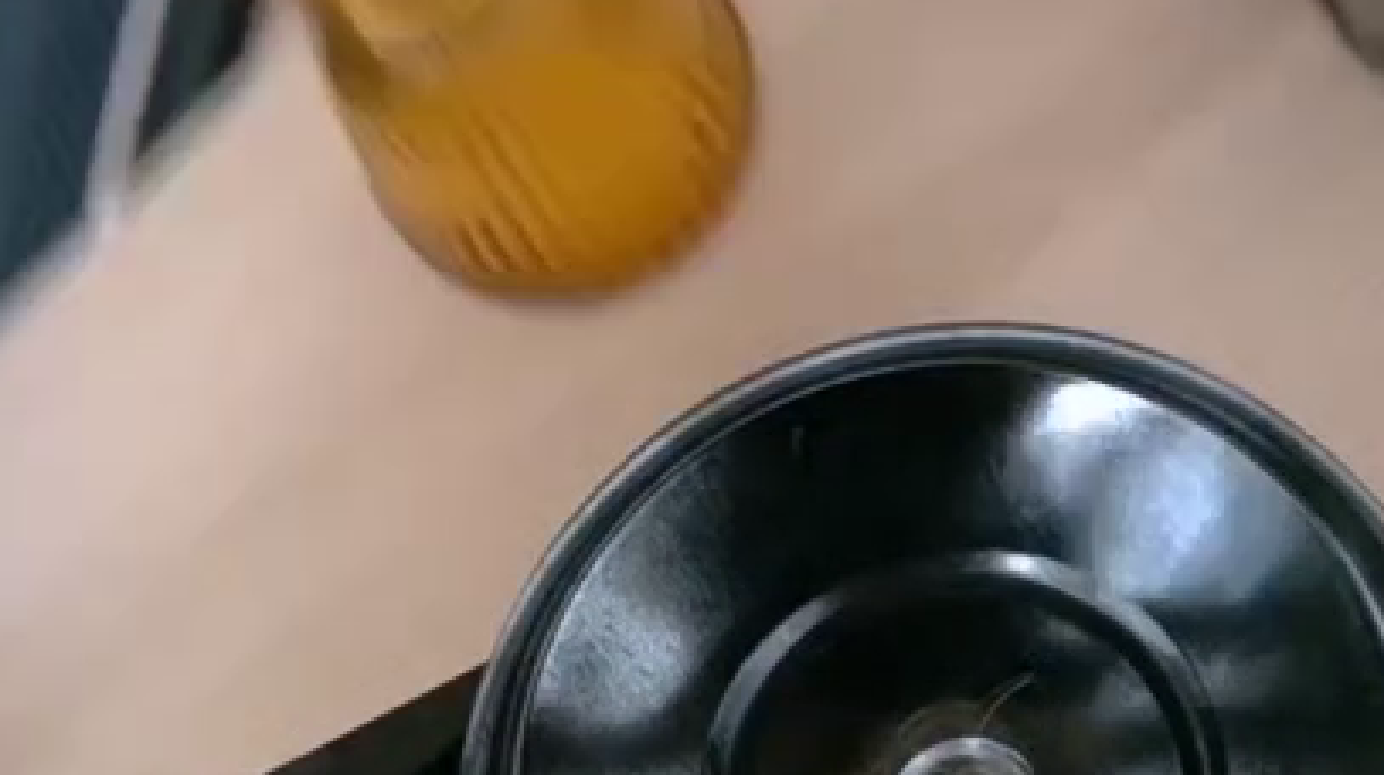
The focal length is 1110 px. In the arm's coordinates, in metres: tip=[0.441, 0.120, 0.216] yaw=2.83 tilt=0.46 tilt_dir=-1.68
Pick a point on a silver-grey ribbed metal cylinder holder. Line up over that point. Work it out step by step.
Silver-grey ribbed metal cylinder holder: pixel (964, 746)
Spot straight below the gripper: (954, 705)
Error right in the picture ≈ 0.001 m
Error up in the picture ≈ -0.001 m
Picture right, in the arm's axes = (cos(yaw), sin(yaw)) = (cos(2.83), sin(2.83)) = (-0.952, 0.307)
Picture up, in the arm's axes = (-sin(yaw), cos(yaw)) = (-0.307, -0.952)
Move = error right × picture right + error up × picture up = 0.001 × (-0.952, 0.307) + (-0.001) × (-0.307, -0.952) = (-0.001, 0.001) m
Target = tip + move = (0.441, 0.120) + (-0.001, 0.001) = (0.440, 0.121) m
Length of the move = √((-0.001)² + 0.001²) = 0.001 m
Lined up to begin with (within 0.02 m)? 0.001 < 0.02, so yes
